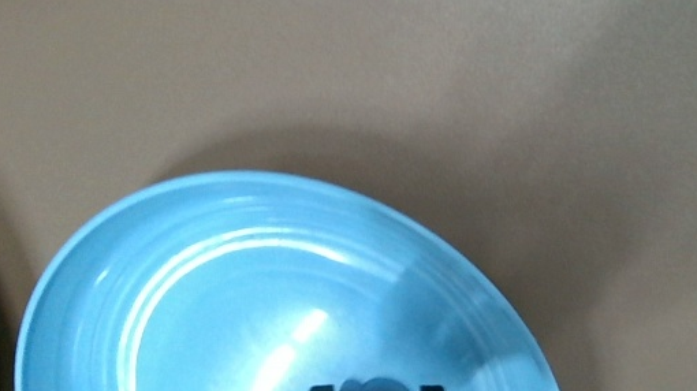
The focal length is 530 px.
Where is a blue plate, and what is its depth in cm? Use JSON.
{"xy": [185, 320], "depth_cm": 19.3}
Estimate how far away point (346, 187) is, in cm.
17.9
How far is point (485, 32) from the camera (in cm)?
16.1
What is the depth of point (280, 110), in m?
0.178
